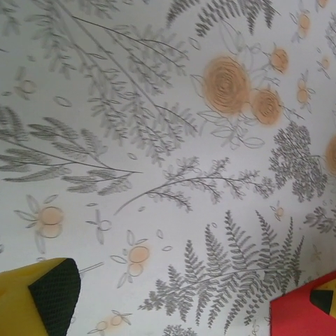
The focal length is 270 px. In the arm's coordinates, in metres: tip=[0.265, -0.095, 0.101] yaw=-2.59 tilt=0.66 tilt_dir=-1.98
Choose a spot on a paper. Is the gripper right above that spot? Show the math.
Paper: pixel (303, 317)
Where the gripper would land: (131, 213)
Error right in the picture ≈ 0.169 m
Error up in the picture ≈ -0.132 m
Picture right, in the arm's axes = (cos(yaw), sin(yaw)) = (cos(-2.59), sin(-2.59)) = (-0.852, -0.524)
Picture up, in the arm's axes = (-sin(yaw), cos(yaw)) = (0.524, -0.852)
Move = error right × picture right + error up × picture up = 0.169 × (-0.852, -0.524) + (-0.132) × (0.524, -0.852) = (-0.213, 0.024) m
Goal = tip + move = (0.265, -0.095) + (-0.213, 0.024) = (0.052, -0.071) m
Distance to move = √((-0.213)² + 0.024²) = 0.214 m
Lined up (within 0.02 m)? 0.214 ≥ 0.02, so no
